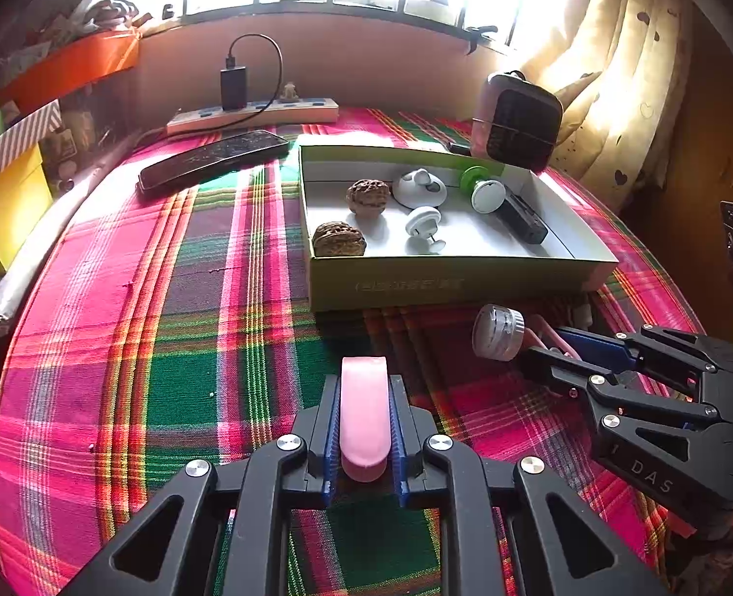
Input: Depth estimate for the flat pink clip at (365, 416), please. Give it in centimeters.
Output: 9.9 cm.
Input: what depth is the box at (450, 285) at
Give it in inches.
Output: 6.1 in.
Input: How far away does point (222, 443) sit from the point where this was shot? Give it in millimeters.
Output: 103 mm.
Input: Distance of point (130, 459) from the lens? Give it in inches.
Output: 3.4 in.
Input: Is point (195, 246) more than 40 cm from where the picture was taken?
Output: No.
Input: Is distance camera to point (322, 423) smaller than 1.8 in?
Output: No.
